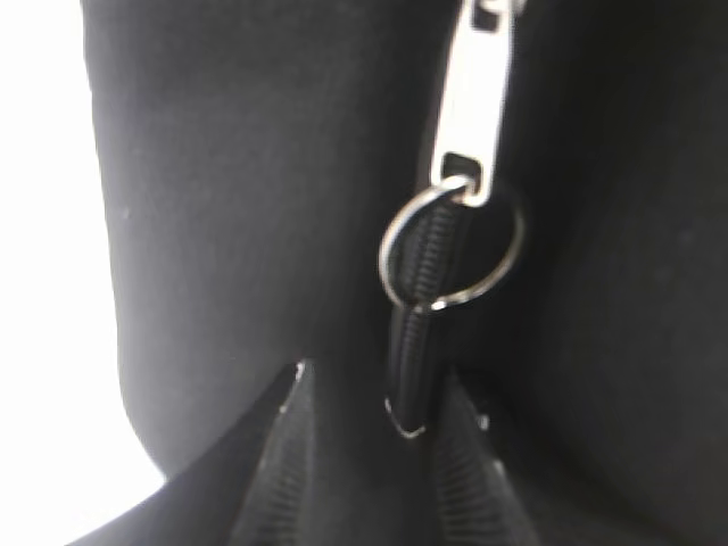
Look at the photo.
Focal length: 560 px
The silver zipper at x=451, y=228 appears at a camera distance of 9.6 cm.
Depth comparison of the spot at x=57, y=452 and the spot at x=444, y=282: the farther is the spot at x=57, y=452.
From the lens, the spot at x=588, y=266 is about 8.9 cm away.
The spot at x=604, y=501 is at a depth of 7.1 cm.
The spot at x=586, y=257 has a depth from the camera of 8.9 cm.
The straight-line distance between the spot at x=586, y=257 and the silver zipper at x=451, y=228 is 2.2 cm.
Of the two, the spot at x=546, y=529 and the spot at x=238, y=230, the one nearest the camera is the spot at x=546, y=529.
